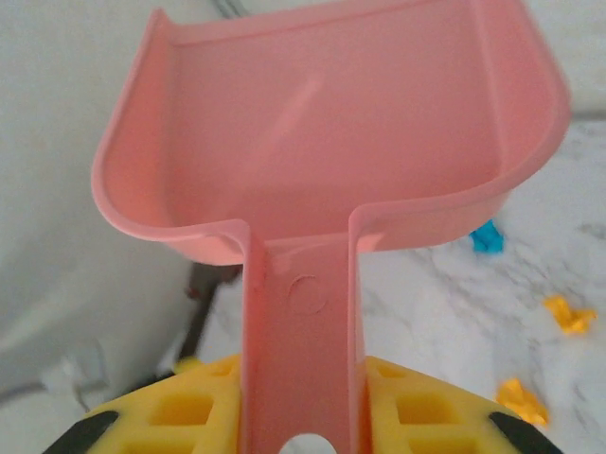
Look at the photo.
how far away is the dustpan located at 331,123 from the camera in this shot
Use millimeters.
145
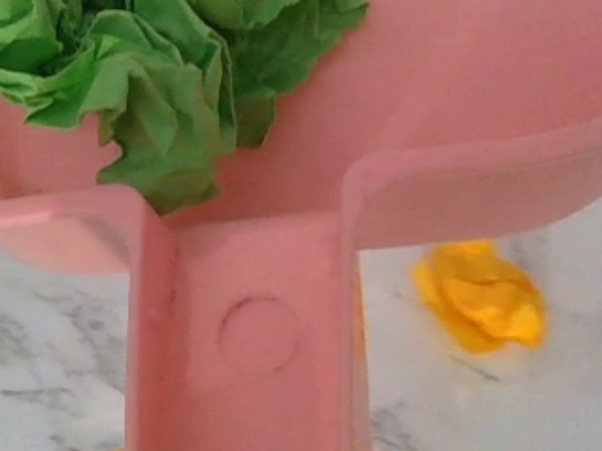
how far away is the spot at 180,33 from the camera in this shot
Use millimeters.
106
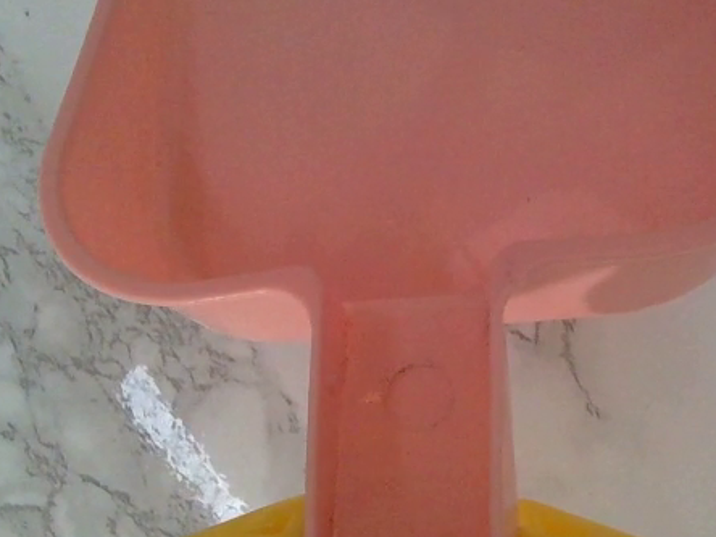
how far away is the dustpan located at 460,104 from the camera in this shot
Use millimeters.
145
